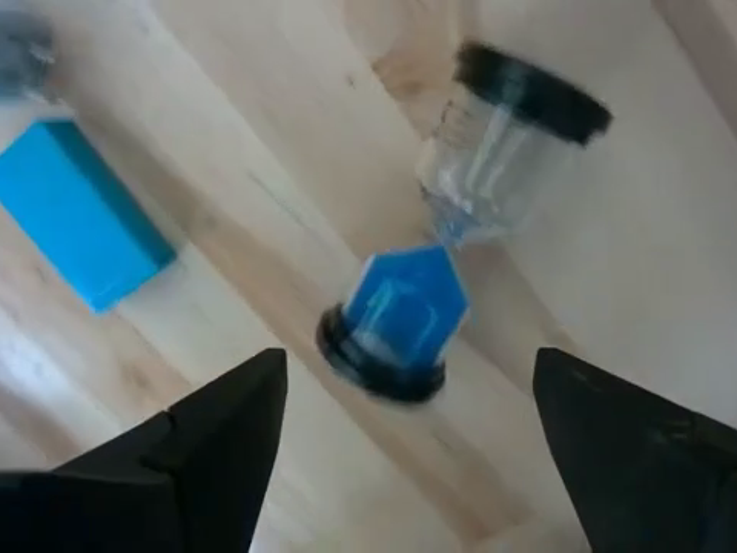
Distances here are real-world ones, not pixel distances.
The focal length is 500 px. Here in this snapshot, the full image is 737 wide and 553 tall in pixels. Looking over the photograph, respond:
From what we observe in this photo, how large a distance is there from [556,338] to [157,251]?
0.479ft

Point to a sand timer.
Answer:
(450, 223)

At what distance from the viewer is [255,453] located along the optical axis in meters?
0.085

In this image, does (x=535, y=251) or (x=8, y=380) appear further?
(x=8, y=380)

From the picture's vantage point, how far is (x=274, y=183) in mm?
173

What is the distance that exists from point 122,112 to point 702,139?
0.191m

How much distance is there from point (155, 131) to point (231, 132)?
0.027 m

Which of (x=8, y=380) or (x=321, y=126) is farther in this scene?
(x=8, y=380)

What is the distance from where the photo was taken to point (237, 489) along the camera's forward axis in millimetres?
77

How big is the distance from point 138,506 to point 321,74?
0.142 metres

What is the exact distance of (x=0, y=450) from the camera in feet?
0.732

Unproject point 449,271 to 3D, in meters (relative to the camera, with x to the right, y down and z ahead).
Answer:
(0.025, -0.002, 0.154)

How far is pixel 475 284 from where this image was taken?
0.177 m

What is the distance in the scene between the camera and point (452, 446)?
19.9 cm

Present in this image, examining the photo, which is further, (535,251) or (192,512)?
(535,251)

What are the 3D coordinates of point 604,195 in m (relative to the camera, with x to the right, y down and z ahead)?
(0.078, -0.027, 0.164)

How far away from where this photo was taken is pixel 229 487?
7.4 cm

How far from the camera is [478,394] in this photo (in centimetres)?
19.1
